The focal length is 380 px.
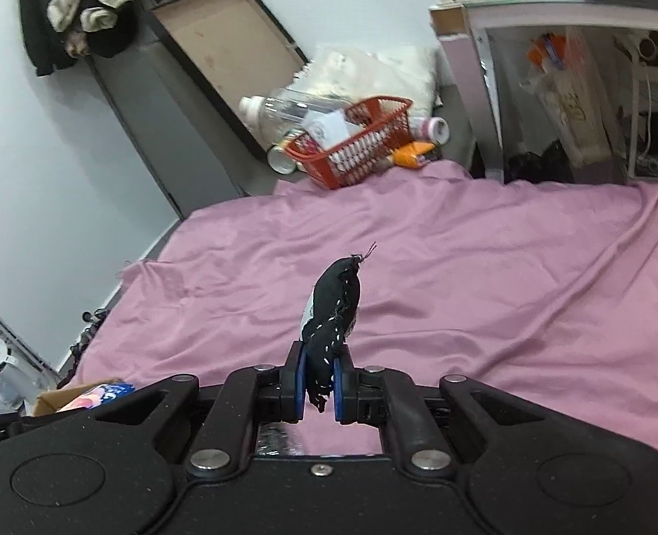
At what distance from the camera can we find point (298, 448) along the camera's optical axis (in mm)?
279

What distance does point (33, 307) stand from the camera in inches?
42.09

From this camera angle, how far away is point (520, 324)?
278 millimetres

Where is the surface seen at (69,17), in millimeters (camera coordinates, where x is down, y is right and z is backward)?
(-738, -766, -728)

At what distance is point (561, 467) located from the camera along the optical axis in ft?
0.159

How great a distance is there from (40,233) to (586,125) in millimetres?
1650

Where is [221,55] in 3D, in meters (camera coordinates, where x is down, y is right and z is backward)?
(-0.466, -0.236, -0.712)

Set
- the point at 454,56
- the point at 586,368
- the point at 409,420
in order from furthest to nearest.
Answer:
the point at 454,56 → the point at 586,368 → the point at 409,420

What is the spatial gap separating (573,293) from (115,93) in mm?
1620

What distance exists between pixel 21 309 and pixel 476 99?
149.5 centimetres

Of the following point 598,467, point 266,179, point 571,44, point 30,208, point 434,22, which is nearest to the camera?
point 598,467

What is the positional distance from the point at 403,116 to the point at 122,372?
22.15 inches

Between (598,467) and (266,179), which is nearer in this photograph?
(598,467)

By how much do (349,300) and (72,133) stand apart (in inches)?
60.08

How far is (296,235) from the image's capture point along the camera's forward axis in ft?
1.621

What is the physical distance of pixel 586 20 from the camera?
0.874 ft

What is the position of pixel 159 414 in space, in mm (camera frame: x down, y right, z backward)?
(31, -36, -70)

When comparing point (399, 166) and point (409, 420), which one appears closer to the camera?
point (409, 420)

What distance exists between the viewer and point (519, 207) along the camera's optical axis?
366 mm

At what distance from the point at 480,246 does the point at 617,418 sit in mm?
213

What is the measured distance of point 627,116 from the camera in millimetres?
532

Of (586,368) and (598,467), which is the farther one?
(586,368)

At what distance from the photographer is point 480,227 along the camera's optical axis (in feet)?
1.215
